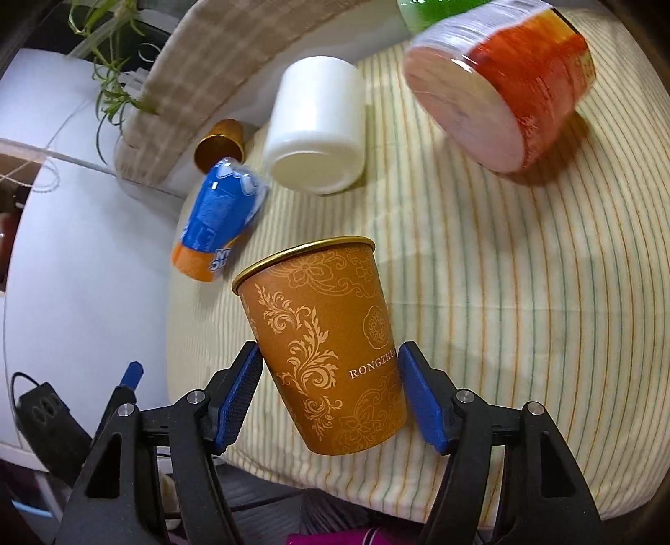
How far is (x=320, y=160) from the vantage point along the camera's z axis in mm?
146

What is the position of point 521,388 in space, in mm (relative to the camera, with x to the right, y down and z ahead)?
(94, 54, 92)

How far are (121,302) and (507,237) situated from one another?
59.8cm

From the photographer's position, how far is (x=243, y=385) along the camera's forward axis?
87mm

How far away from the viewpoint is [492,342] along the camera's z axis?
108 mm

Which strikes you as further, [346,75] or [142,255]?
[142,255]

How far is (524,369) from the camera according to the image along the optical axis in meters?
0.094

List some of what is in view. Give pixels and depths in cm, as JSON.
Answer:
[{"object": "striped cloth", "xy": [523, 294], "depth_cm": 10.2}, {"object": "orange paper cup", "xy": [325, 343], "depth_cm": 9.1}]

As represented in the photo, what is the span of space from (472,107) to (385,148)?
0.097 meters

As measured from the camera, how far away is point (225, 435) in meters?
0.064

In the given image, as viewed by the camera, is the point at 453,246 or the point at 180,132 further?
the point at 180,132

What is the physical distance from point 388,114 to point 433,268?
132 millimetres

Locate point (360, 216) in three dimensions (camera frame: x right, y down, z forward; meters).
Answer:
(0.021, -0.043, 0.174)

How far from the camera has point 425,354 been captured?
0.129m

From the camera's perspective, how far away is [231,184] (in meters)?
0.213

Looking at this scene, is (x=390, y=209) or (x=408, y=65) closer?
(x=408, y=65)

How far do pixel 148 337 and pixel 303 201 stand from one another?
1.516 ft

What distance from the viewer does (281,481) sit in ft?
0.590
